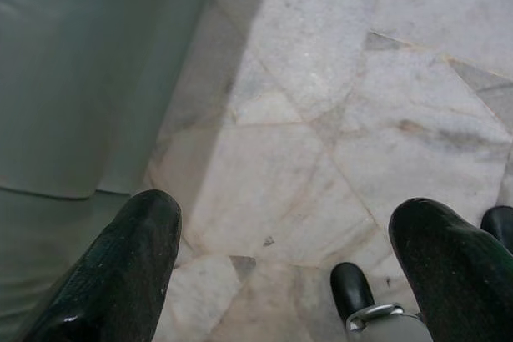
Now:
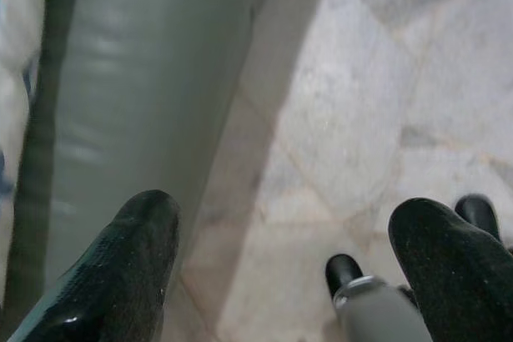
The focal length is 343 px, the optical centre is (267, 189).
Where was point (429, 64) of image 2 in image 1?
out of view
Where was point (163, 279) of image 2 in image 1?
on the gripper
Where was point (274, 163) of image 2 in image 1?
[246, 69]
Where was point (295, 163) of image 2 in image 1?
[266, 68]
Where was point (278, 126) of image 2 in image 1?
[250, 34]
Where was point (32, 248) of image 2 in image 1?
out of view
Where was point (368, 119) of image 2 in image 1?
[335, 26]
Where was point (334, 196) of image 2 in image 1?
[303, 97]
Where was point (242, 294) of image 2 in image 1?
[211, 195]
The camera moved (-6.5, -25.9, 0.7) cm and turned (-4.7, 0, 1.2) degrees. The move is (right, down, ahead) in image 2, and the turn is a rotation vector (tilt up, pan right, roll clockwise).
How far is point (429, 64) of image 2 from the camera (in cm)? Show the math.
Same point in image 1: out of view, so can't triangulate
Depth by eye ~ 65.0 cm
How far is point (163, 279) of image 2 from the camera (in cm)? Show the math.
Same point in image 1: it moves with the camera, so can't triangulate
Depth by eye ~ 8.9 cm
